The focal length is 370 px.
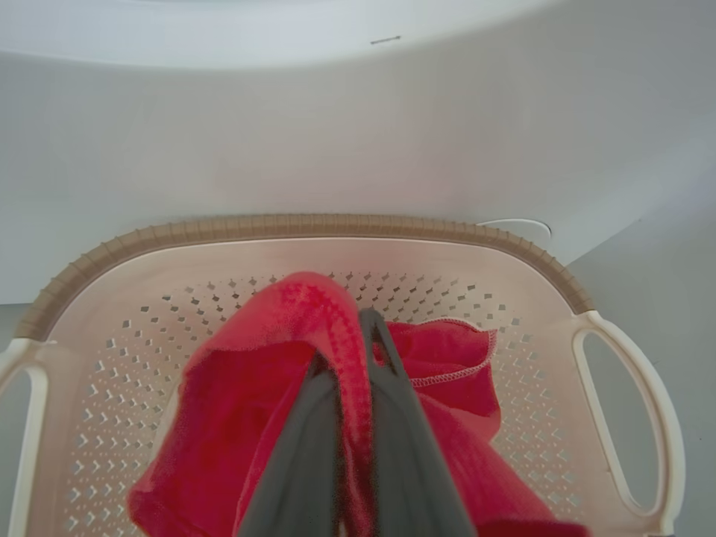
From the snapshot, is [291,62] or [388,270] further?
[388,270]

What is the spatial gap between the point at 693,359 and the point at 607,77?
45.2cm

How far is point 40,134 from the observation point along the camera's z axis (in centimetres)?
12.4

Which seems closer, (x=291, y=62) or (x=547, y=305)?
(x=291, y=62)

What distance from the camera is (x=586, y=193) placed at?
0.703ft

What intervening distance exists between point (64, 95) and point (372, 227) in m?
0.144

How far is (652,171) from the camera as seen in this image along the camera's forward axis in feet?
0.652

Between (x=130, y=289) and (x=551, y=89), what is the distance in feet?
0.759

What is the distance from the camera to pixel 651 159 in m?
0.187

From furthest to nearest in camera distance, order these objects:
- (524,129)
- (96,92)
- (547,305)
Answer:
(547,305)
(524,129)
(96,92)

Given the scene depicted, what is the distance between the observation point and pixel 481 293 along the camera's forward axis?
0.224 m

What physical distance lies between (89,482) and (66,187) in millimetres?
171

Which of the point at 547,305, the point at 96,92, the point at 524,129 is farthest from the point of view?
the point at 547,305

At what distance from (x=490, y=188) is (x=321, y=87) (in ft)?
0.369

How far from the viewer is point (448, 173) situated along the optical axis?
0.586 ft

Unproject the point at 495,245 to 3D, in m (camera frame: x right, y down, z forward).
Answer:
(0.078, -0.013, 0.205)

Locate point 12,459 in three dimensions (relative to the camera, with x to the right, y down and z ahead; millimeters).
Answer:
(-255, 141, 252)

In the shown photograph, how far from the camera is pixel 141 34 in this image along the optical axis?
11.1 centimetres

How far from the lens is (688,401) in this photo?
39.0 cm

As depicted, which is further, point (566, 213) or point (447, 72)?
point (566, 213)

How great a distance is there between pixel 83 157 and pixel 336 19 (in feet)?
0.365

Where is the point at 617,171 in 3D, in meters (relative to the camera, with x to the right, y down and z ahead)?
(0.143, -0.053, 0.194)

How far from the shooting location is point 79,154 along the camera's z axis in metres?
0.135
